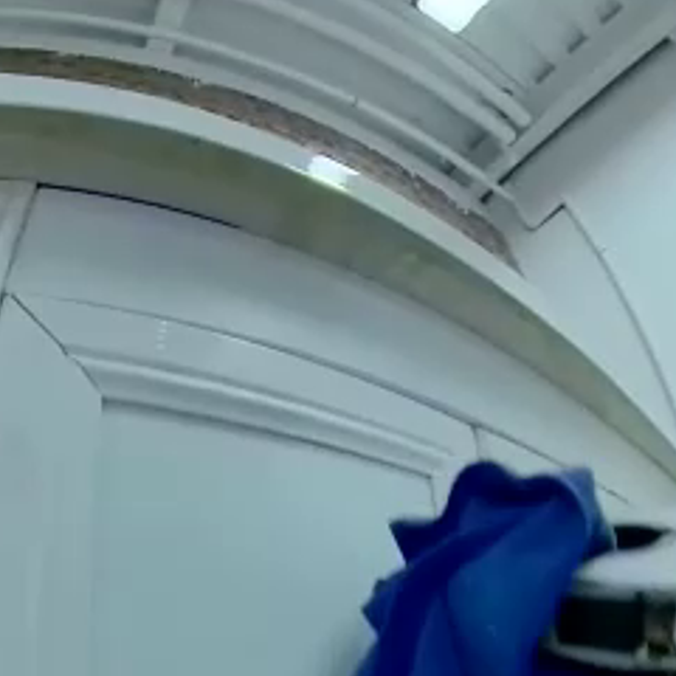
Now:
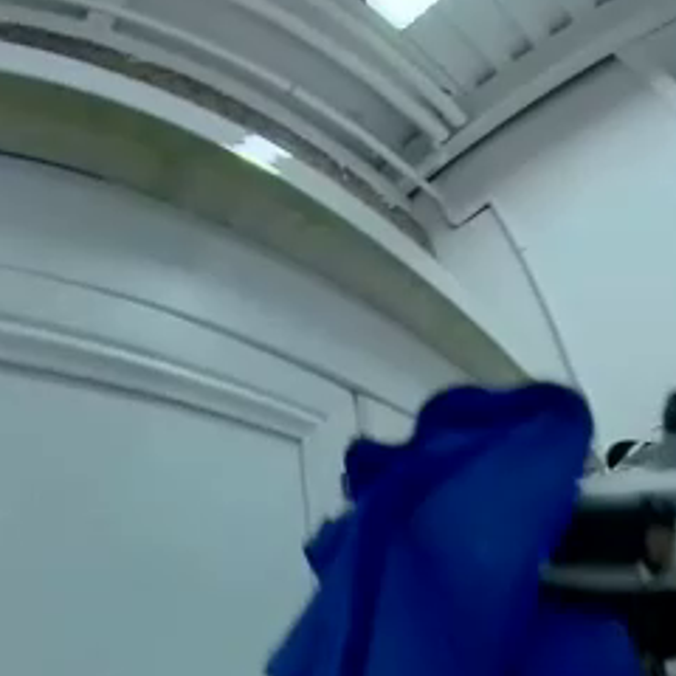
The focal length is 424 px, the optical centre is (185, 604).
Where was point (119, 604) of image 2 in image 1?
[281, 634]
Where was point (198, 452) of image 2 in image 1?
[343, 492]
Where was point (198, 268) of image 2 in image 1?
[330, 313]
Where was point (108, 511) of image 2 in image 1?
[270, 548]
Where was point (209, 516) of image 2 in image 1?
[355, 553]
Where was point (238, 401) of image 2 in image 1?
[374, 442]
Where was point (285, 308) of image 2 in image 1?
[408, 347]
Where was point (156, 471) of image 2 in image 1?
[309, 511]
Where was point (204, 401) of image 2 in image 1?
[346, 443]
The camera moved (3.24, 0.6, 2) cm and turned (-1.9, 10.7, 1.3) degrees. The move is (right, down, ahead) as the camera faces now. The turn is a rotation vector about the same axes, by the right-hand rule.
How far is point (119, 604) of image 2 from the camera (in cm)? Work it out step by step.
Same point in image 1: (281, 634)
Lens distortion: small
Without the rotation = (281, 634) rotated by (1.9, -10.7, -1.3) degrees = (201, 618)
Shift in x = 201 - 119 = 82 px
Pixels from centre = 201 - 185 = 16 px
Depth = (focal length * move right - pixels from centre * move ahead) / shift = (424 * 3.24 - 16 * 2) / 82 = (1373.76 - 32) / 82 = 1341.76 / 82 = 16.4 cm
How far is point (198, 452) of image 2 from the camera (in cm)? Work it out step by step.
Same point in image 1: (343, 492)
Lens distortion: too large to triangulate
Depth by eye ~ 18.7 cm
